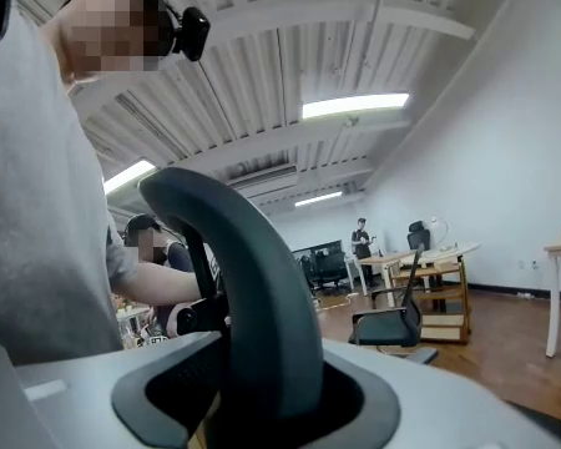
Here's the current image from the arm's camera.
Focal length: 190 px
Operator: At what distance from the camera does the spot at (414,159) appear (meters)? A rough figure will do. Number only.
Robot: 2.9
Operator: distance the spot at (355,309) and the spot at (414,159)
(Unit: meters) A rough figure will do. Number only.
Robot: 2.7
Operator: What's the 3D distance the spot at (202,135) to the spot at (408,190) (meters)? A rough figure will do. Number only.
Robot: 3.6
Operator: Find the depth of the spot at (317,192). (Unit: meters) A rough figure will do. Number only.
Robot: 4.8
